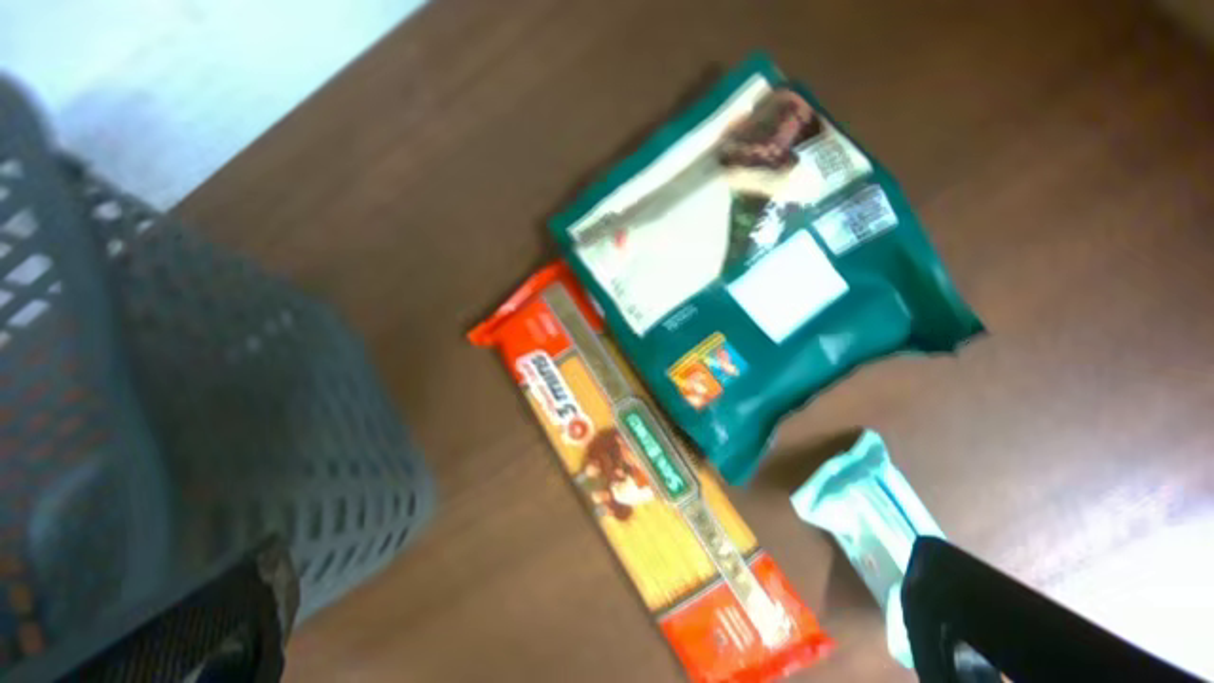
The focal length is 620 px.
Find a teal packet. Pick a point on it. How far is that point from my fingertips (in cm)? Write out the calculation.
Where the fingertips would meet: at (600, 566), depth ≈ 9.5 cm
Teal packet: at (752, 257), depth ≈ 38.6 cm
Forward = object depth - fingertip depth = 38.6 - 9.5 = 29.1 cm
Right of the fingertips ≈ 9.4 cm
Down from the fingertips ≈ -8.7 cm
Total distance = sqrt(forward^2 + right^2 + down^2) = sqrt(29.1^2 + 9.4^2 + (-8.7)^2) = 31.8 cm
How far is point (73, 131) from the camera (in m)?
0.50
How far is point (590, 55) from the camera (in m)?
0.52
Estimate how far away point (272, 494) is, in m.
0.28
